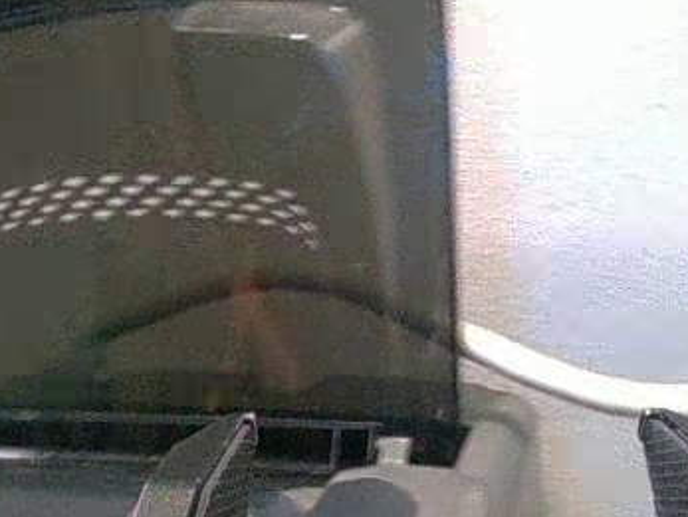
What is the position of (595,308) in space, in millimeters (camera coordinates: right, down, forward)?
(170, 34, 537)

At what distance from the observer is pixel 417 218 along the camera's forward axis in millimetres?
403

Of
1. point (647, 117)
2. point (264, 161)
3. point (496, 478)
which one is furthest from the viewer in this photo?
point (647, 117)

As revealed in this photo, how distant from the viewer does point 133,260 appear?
1.577 feet

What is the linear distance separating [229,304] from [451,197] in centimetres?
14.8

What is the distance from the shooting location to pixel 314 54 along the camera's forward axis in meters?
0.413

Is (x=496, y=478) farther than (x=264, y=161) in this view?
No

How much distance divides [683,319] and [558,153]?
137 mm

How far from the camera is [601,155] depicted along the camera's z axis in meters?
0.524

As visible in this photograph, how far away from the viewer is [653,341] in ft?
1.732

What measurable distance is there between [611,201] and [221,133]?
256mm

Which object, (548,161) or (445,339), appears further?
(548,161)

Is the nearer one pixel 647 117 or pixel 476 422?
pixel 476 422

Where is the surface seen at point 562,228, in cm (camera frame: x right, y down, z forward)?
(14.6, -1.9, 53.7)

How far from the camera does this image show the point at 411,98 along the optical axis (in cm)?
39.6

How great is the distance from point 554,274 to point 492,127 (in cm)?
10.6

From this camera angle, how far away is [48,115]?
480 mm

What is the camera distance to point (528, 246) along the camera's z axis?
0.545 m

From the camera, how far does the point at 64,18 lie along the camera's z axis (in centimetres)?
46.3

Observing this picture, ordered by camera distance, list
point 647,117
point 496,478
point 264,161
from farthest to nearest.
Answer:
point 647,117 → point 264,161 → point 496,478

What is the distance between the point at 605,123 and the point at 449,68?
17.8cm

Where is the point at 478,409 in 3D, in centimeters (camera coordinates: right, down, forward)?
(7.2, 8.0, 42.0)

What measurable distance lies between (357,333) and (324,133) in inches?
4.17
